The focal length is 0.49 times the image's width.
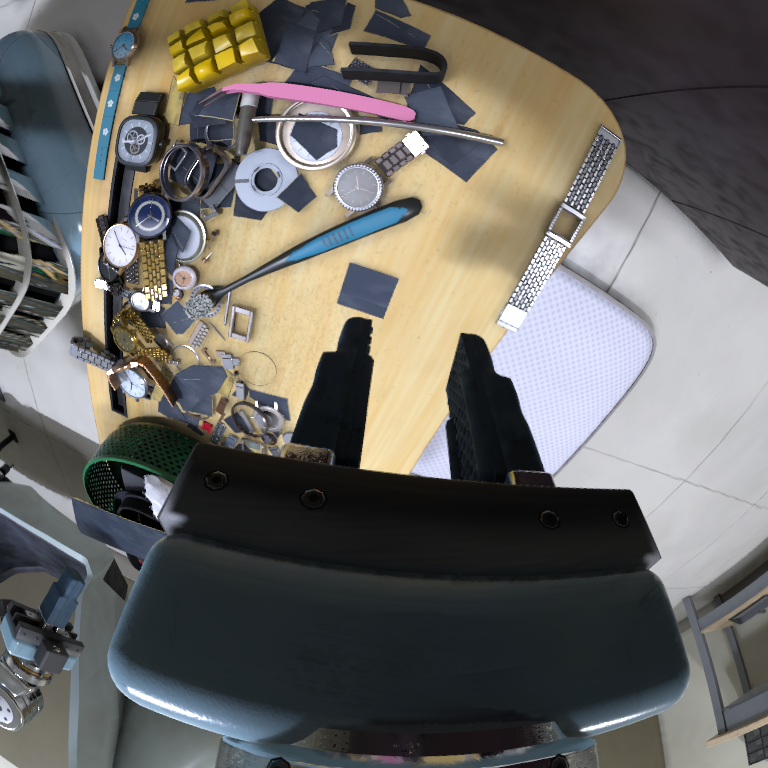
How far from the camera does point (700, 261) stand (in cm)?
46.0

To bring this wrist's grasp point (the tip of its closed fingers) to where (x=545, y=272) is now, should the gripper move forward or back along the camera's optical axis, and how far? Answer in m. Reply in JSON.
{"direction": "forward", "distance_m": 0.093}

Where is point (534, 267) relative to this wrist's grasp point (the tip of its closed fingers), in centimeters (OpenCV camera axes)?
(9.6, -7.1, 9.1)

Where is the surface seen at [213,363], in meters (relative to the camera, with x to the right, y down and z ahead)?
(-0.153, -0.018, 0.312)

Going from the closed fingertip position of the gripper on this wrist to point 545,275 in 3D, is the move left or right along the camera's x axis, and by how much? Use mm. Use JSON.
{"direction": "right", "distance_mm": 106}

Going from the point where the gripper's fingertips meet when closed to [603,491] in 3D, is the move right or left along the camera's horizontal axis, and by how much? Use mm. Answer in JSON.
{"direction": "right", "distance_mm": 36}

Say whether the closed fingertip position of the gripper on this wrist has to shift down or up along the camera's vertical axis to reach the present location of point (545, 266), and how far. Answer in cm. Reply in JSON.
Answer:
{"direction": "up", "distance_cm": 7.3}

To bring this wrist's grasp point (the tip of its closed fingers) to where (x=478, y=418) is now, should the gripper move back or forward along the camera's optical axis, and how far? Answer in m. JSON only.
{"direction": "back", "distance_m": 0.051}

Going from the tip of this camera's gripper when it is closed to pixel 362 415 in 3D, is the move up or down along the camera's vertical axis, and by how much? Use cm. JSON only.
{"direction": "down", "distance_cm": 2.0}

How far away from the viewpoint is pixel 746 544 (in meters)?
1.037

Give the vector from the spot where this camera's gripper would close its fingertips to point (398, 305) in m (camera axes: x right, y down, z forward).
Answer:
(0.000, -0.046, 0.120)

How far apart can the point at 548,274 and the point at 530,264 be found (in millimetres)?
16

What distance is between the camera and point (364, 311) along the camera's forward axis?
0.907ft

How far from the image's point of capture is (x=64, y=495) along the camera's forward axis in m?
1.041

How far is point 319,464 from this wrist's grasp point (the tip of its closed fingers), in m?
0.092

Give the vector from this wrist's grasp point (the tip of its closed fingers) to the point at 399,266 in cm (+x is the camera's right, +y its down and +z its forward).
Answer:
(0.0, -7.1, 10.2)

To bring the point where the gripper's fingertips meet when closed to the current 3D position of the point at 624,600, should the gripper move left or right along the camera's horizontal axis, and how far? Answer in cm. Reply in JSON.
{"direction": "right", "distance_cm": 3.0}

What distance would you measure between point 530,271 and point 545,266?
0.040 ft

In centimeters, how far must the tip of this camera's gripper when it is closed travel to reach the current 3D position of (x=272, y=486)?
10.1
